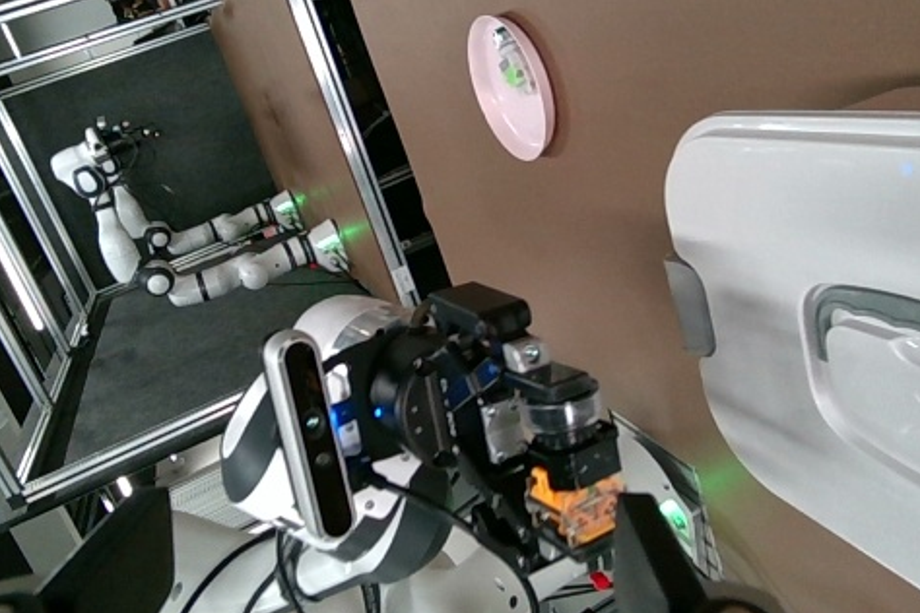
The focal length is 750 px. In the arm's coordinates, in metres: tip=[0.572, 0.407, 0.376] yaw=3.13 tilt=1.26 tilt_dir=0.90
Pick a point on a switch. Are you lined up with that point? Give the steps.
Switch: pixel (575, 507)
Going straight down, the gripper lands: right of the picture
Offset right in the picture ≈ -0.008 m
Offset up in the picture ≈ -0.170 m
Picture right, in the arm's axes = (cos(yaw), sin(yaw)) = (cos(3.13), sin(3.13)) = (-1.000, 0.012)
Picture up, in the arm's axes = (-sin(yaw), cos(yaw)) = (-0.012, -1.000)
Move = offset right · picture right + offset up · picture up = -0.008 · (-1.000, 0.012) + (-0.170) · (-0.012, -1.000) = (0.010, 0.170) m
New position = tip + move = (0.572, 0.407) + (0.010, 0.170) = (0.582, 0.577) m
Length of the move = √(0.010² + 0.170²) = 0.170 m
Lined up (within 0.02 m)? 0.170 ≥ 0.02, so no
